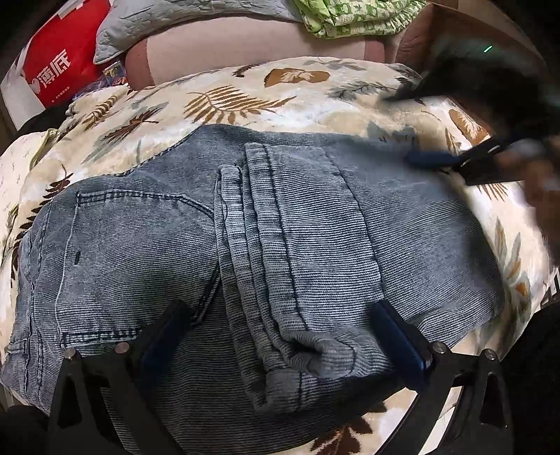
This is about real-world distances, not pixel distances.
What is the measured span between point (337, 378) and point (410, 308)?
0.057 metres

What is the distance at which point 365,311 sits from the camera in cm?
10.1

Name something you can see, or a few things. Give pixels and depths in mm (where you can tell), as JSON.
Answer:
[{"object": "grey quilted pillow", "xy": [157, 21]}, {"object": "leg hems", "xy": [265, 280], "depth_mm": 107}, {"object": "pink cushion", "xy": [244, 46]}, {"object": "red printed bag", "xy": [59, 59]}, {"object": "leaf-print blanket", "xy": [244, 94], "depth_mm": 270}]

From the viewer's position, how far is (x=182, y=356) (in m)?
0.091

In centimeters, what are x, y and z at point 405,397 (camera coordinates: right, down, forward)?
(7.7, 9.5, 8.7)

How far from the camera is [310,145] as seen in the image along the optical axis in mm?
172

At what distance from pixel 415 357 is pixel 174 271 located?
0.127 m

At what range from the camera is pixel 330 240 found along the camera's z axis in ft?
0.389

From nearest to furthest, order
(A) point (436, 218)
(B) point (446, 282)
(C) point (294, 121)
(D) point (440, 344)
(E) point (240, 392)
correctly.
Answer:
(D) point (440, 344) < (E) point (240, 392) < (B) point (446, 282) < (A) point (436, 218) < (C) point (294, 121)

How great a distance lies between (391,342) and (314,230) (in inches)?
2.88

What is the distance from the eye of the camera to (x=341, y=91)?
0.900ft

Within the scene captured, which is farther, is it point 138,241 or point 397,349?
point 138,241

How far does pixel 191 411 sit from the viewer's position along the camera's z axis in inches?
2.92

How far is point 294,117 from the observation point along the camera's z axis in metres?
0.223

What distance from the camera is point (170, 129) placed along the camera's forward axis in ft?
0.718

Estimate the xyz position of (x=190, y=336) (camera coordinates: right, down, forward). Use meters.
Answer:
(-0.046, 0.050, 0.098)

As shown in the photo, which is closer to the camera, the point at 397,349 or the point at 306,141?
the point at 397,349

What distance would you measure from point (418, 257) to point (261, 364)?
0.109 m
